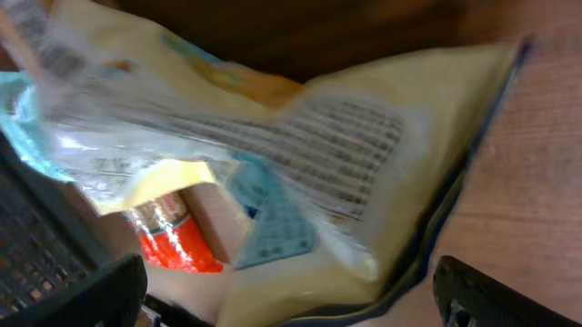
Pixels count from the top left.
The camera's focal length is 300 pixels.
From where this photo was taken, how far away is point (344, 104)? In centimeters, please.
I'd estimate 7.6 centimeters.

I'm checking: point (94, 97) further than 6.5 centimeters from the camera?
yes

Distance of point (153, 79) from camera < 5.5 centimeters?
no

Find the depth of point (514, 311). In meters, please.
Roughly 0.062 meters from the viewpoint.

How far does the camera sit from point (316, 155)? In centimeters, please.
About 7.1 centimeters.

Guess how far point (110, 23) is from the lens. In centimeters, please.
I'd say 13.6 centimeters.

